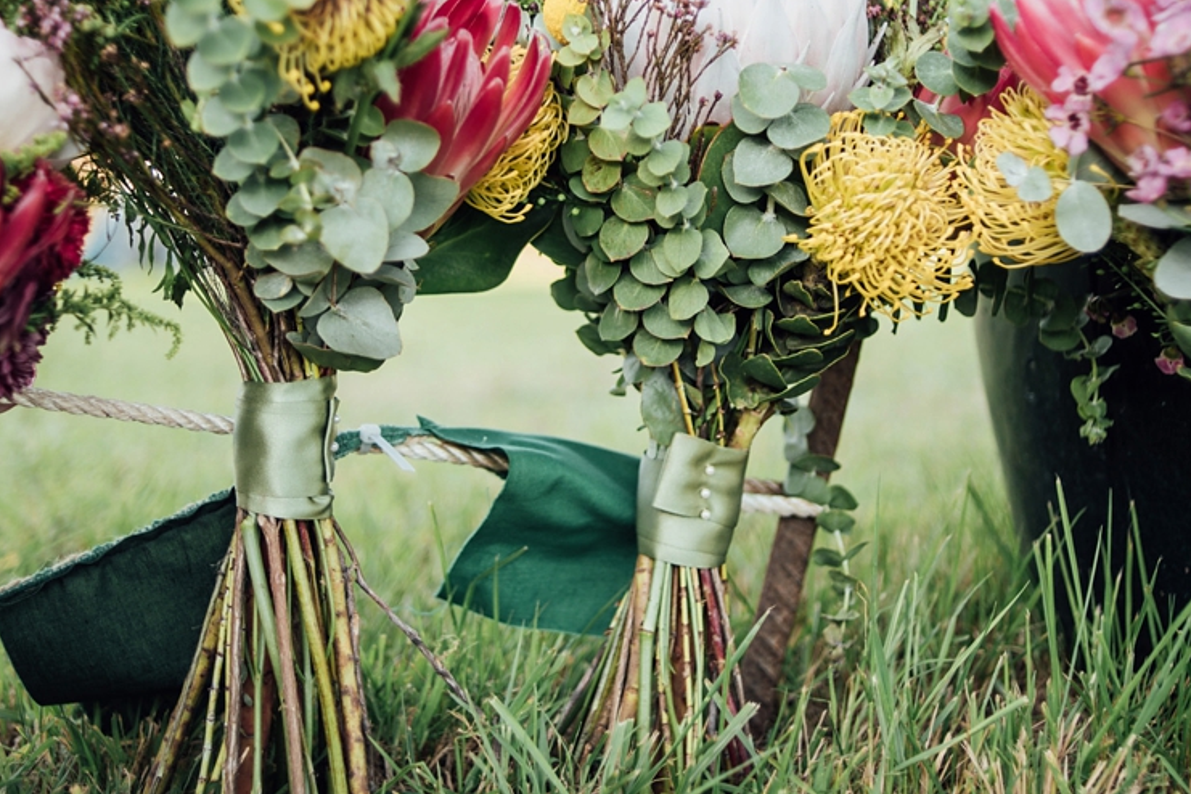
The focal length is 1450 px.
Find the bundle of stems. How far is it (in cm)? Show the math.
Position in the image: (672, 646)
Opposite edges: (645, 770), (717, 381)
Apparent size = √((717 − 645)² + (770 − 381)²) = 396 px
Physical size ≈ 22.1 cm
Distance from the camera = focal length × physical size ÷ apparent size = 1450 × 22.1 ÷ 396 = 80.9 cm
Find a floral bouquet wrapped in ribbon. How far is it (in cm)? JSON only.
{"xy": [695, 267], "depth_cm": 77.8}
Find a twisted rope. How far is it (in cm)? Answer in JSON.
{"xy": [224, 425], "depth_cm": 79.6}
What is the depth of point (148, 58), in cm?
69.4
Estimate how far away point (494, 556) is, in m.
0.923
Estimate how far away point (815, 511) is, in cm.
91.2
